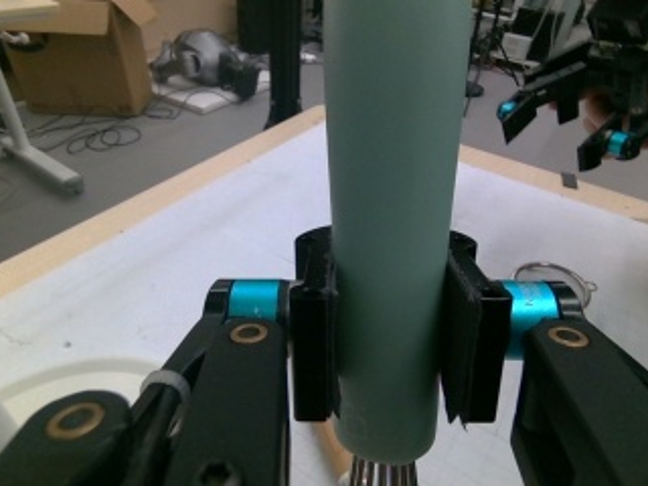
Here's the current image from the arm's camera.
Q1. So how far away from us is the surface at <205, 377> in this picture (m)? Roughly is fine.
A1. 0.06

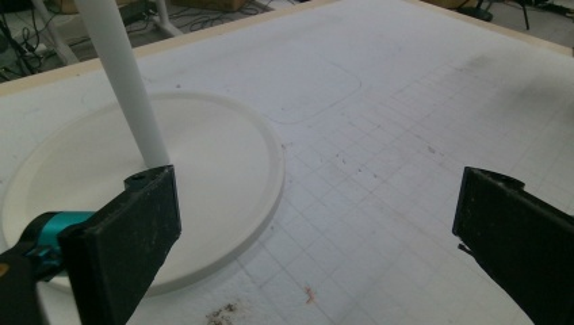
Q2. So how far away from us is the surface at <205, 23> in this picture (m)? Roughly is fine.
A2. 2.04

